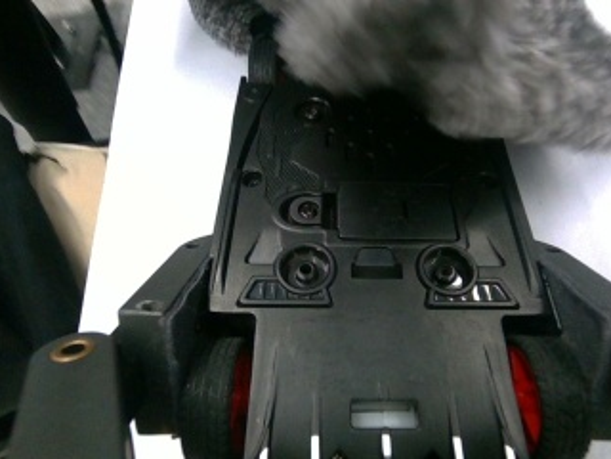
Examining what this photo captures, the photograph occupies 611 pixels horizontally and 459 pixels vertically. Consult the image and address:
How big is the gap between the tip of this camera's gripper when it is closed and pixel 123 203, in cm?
8.0

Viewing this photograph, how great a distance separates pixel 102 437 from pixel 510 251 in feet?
0.230

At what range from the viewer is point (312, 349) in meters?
0.066

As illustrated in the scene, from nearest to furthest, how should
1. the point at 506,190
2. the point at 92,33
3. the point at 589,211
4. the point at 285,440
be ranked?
the point at 285,440, the point at 506,190, the point at 589,211, the point at 92,33

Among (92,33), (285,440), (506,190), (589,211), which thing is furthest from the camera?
(92,33)

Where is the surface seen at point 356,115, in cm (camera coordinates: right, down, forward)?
(1.2, -2.6, 9.5)

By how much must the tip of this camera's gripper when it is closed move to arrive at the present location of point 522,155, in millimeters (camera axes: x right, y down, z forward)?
(55, -30, 17)

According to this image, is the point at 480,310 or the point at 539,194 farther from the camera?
the point at 539,194

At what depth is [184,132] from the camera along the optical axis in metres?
0.149

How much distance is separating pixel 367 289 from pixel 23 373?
186 millimetres

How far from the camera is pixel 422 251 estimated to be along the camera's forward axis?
7.5 centimetres

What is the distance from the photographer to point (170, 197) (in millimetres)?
137

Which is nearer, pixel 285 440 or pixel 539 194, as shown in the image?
pixel 285 440

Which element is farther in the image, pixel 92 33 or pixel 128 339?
pixel 92 33

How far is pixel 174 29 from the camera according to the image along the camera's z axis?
173 mm

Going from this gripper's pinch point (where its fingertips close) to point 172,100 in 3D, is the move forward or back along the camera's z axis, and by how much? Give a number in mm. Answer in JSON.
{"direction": "forward", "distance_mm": 44}

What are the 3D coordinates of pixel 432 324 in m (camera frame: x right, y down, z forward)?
(0.021, 0.016, 0.068)

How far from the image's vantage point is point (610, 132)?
0.286 feet

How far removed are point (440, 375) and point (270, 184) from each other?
0.157ft

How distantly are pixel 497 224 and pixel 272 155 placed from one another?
0.048 metres

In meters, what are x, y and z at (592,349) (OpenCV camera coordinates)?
(0.044, 0.018, 0.061)

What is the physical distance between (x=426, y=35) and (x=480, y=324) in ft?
0.161

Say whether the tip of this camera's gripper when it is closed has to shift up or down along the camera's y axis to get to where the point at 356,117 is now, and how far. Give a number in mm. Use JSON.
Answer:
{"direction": "up", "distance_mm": 32}

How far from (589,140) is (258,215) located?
73 millimetres

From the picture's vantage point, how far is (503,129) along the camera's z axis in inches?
3.22

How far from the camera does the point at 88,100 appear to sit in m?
1.111

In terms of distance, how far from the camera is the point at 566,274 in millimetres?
70
